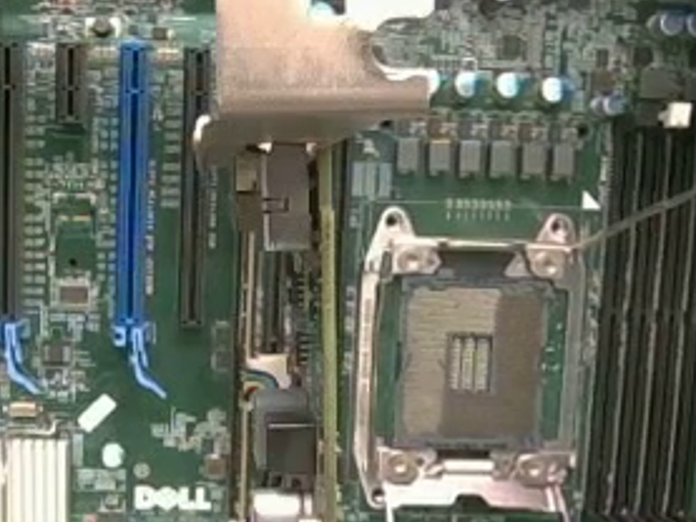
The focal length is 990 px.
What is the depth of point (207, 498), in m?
0.34
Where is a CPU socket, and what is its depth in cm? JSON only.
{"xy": [471, 324], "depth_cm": 33.4}
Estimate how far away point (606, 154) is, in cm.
33.1
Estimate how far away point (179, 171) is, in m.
0.33
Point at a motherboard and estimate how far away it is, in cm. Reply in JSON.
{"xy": [6, 212], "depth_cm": 32.5}
